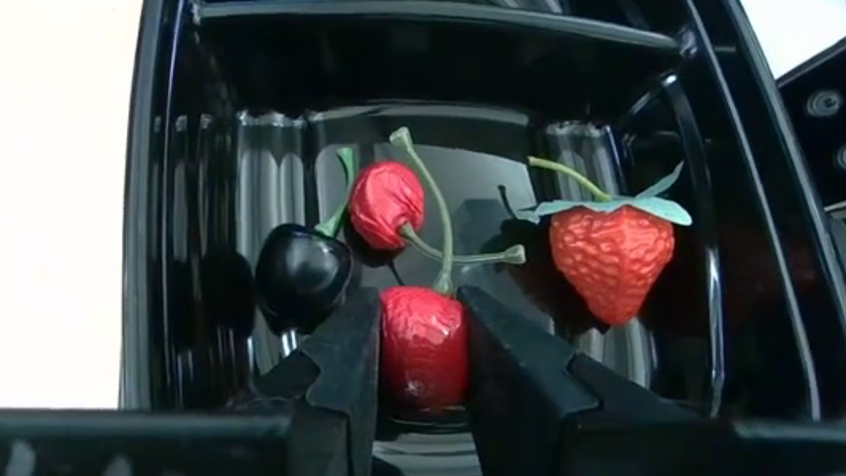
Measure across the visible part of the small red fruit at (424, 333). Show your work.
Physical size ≈ 2.1 cm
Opposite edges: (424, 287), (424, 410)
Apparent size = 410 − 287 = 123 px
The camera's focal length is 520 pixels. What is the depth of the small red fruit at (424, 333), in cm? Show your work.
Distance from the camera = focal length × physical size / apparent size = 520 × 2.1 / 123 = 8.9 cm
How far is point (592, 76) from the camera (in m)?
0.158
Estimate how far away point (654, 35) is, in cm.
14.8
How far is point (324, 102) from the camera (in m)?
0.158
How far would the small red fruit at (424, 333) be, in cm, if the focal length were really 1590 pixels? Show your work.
Distance from the camera = focal length × physical size / apparent size = 1590 × 2.1 / 123 = 27.1 cm
